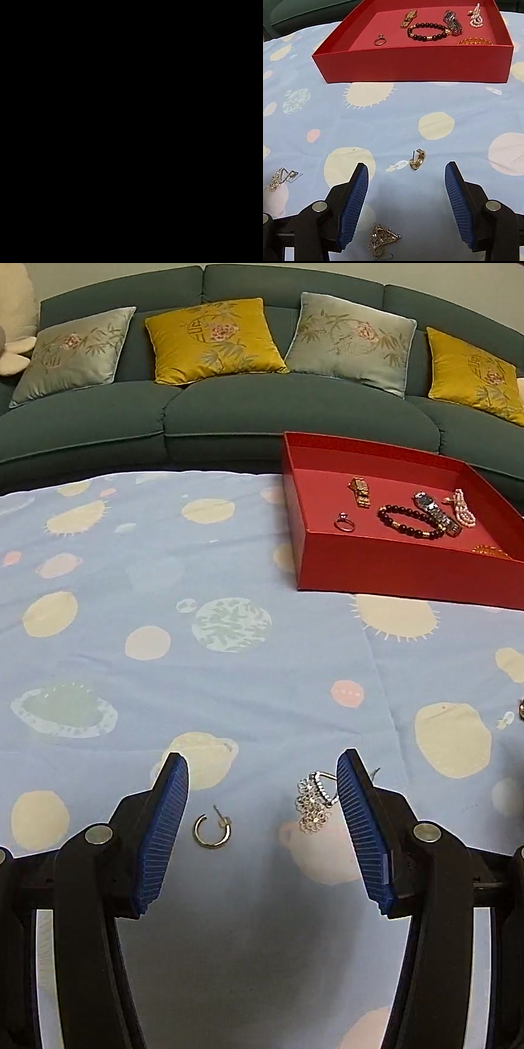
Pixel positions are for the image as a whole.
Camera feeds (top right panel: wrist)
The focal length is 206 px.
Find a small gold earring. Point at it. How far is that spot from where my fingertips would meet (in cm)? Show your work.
Where the fingertips would meet: at (407, 169), depth ≈ 12.9 cm
Small gold earring: at (419, 159), depth ≈ 17.4 cm
Forward = object depth - fingertip depth = 17.4 - 12.9 = 4.5 cm
Right of the fingertips ≈ 1.1 cm
Down from the fingertips ≈ 0.4 cm
Distance = sqrt(forward^2 + right^2 + down^2) = sqrt(4.5^2 + 1.1^2 + 0.4^2) = 4.6 cm
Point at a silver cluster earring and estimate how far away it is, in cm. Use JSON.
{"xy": [282, 178], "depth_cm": 18.7}
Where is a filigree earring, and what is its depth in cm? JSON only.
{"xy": [381, 239], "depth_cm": 13.6}
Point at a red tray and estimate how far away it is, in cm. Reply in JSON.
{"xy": [415, 66], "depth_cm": 22.2}
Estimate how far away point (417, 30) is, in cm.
32.6
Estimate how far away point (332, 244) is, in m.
0.062
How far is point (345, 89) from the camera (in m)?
0.260
